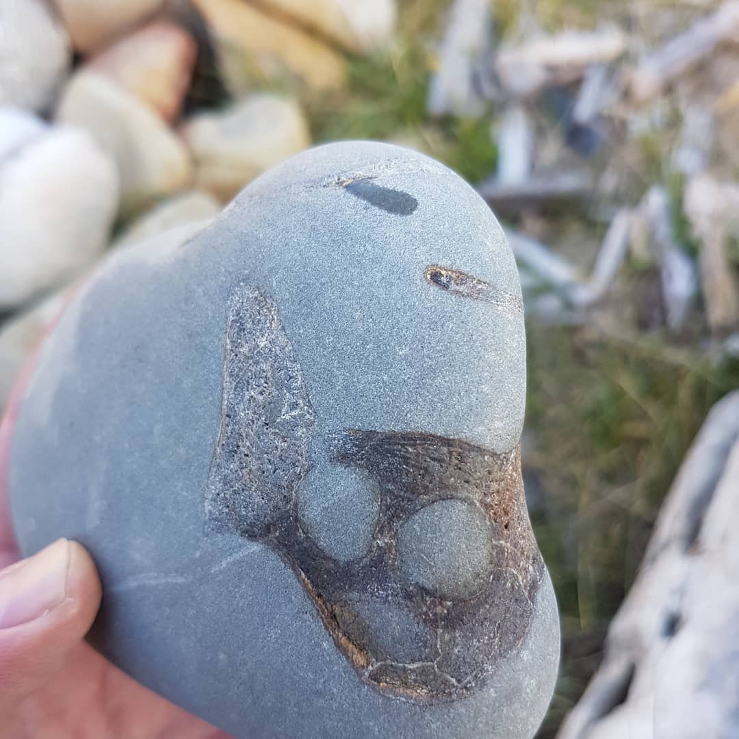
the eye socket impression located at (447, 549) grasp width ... 2.0cm
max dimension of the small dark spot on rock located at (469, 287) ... 2.1cm
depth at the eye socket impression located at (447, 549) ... 20.5cm
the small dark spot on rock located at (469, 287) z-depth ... 20.4cm
